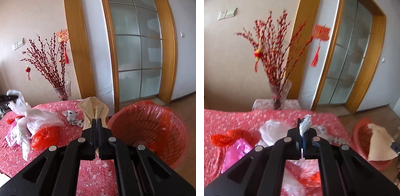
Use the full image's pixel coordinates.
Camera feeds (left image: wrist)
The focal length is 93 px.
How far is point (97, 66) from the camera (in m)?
0.873
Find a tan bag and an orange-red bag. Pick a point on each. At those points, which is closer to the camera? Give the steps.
Tan bag: pixel (95, 110), depth ≈ 14.3 cm
Orange-red bag: pixel (45, 138), depth ≈ 21.1 cm
Depths: 14.3 < 21.1
Closer to the camera: tan bag
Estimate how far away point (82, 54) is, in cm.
78.5
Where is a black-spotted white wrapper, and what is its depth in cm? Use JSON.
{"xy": [72, 119], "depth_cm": 32.0}
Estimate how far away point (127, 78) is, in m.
1.300
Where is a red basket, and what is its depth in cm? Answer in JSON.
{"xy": [150, 128], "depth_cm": 36.1}
